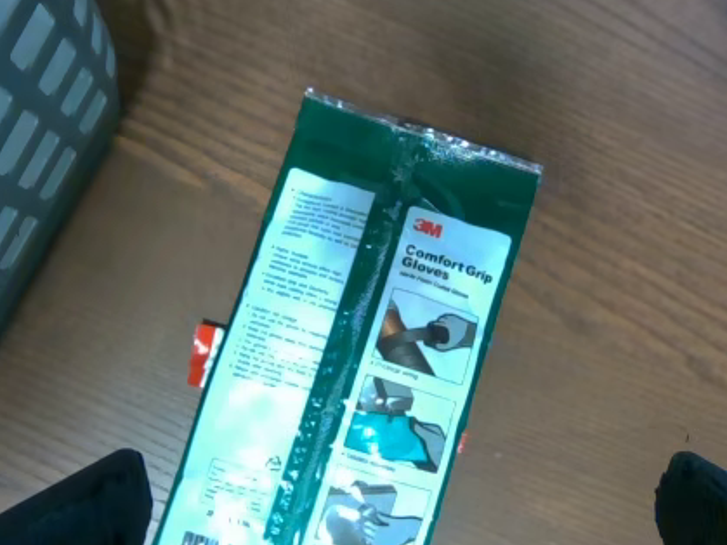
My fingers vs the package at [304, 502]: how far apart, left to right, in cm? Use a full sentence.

The lateral offset of the package at [304, 502] from the gripper fingertips is 4.8 cm left.

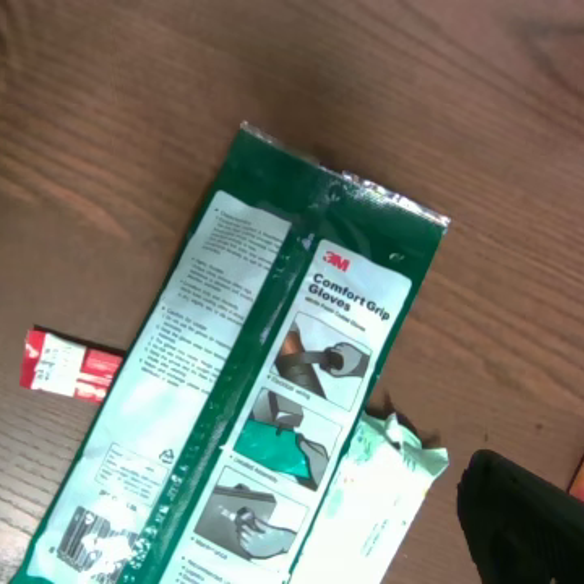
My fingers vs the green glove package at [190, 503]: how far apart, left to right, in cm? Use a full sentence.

The lateral offset of the green glove package at [190, 503] from the gripper fingertips is 1.4 cm left.

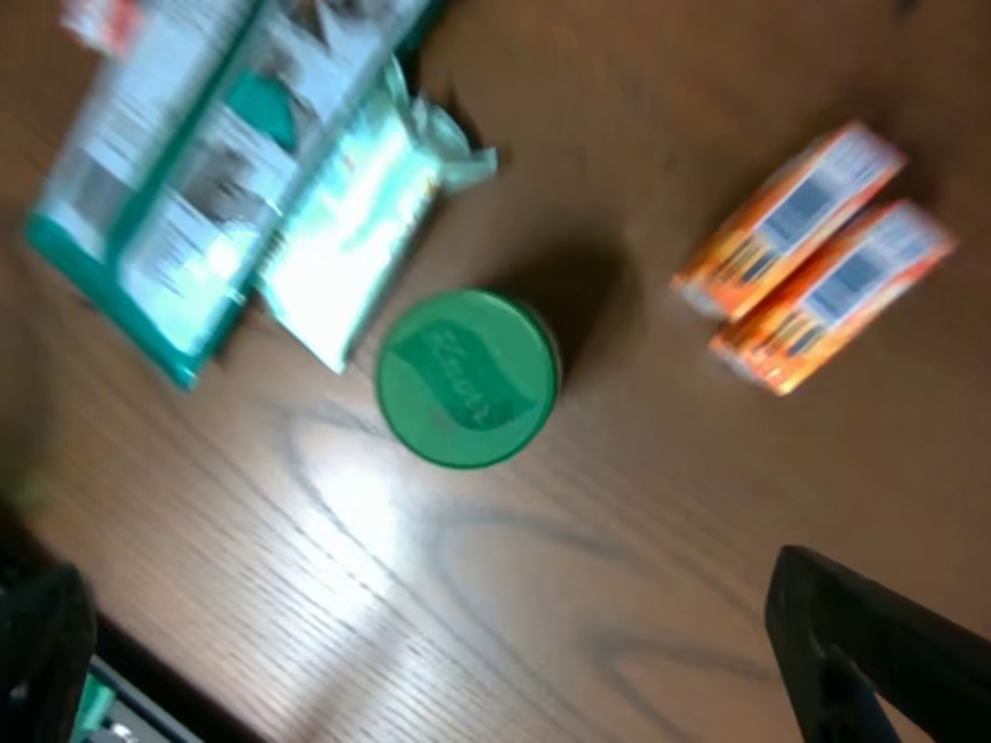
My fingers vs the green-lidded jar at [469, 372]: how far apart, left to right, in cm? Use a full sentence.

The lateral offset of the green-lidded jar at [469, 372] from the gripper fingertips is 1.8 cm right.

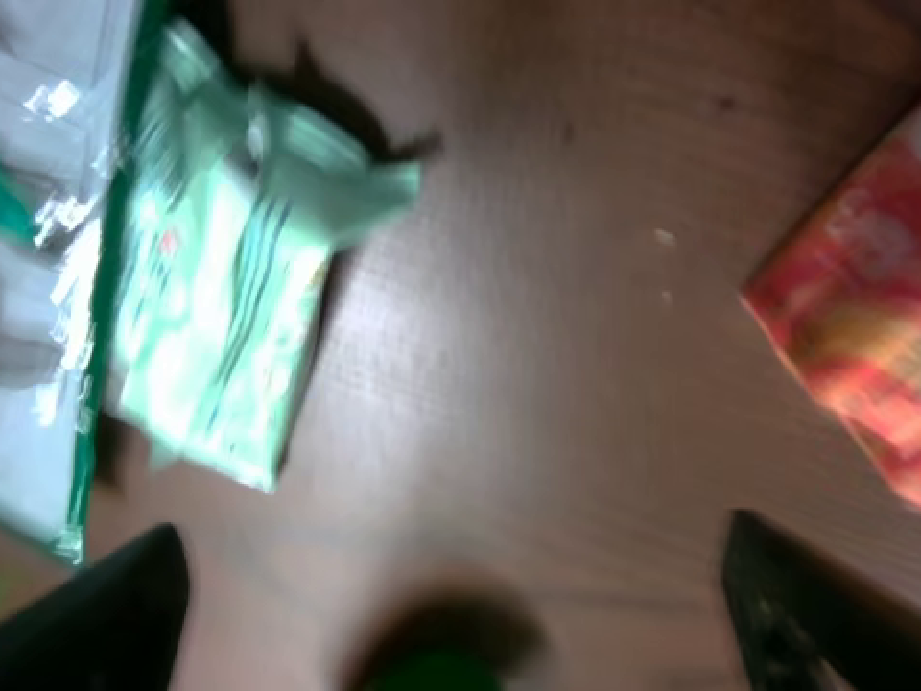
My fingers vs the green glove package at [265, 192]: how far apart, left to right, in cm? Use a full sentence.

The lateral offset of the green glove package at [265, 192] from the gripper fingertips is 4.1 cm left.

